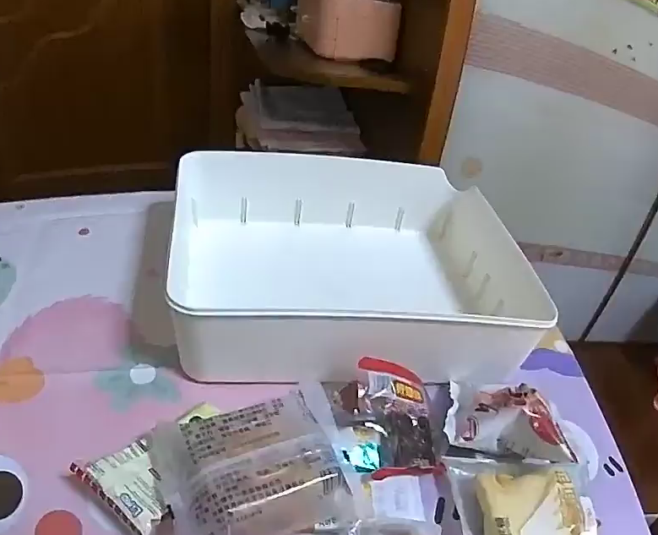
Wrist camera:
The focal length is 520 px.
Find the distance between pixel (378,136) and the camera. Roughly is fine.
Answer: Roughly 123cm from the viewpoint.
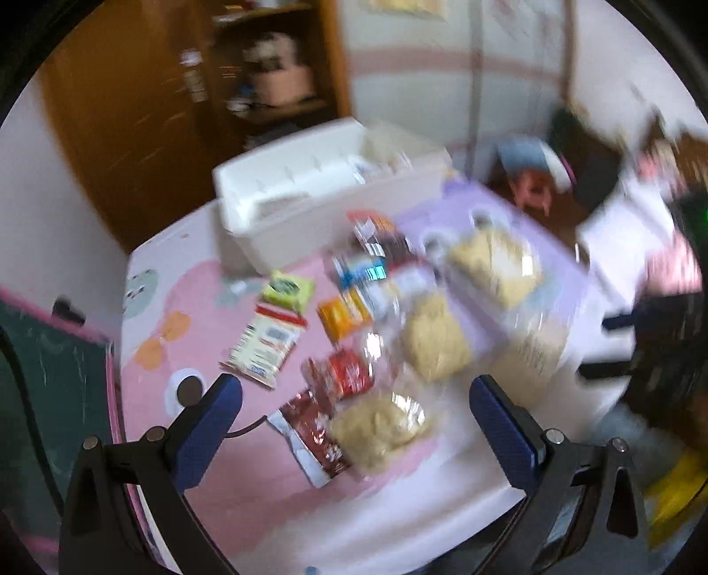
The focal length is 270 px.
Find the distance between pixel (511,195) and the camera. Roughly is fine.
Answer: Roughly 149cm from the viewpoint.
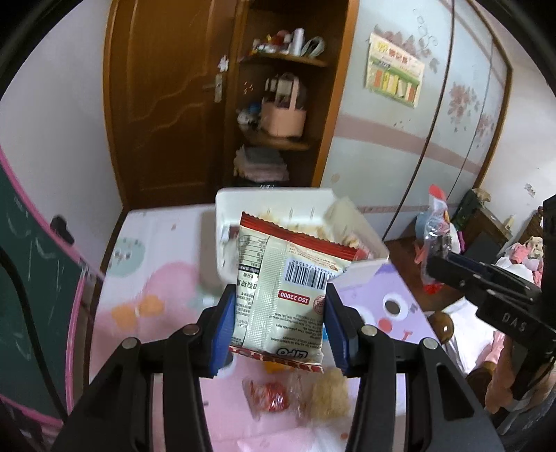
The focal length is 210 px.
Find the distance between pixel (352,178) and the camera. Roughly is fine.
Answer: Roughly 109cm from the viewpoint.
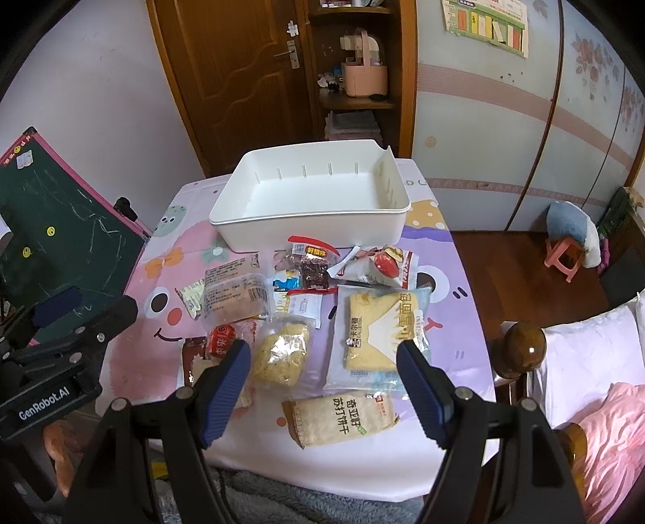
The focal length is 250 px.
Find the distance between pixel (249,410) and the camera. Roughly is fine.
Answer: Roughly 27cm from the viewpoint.
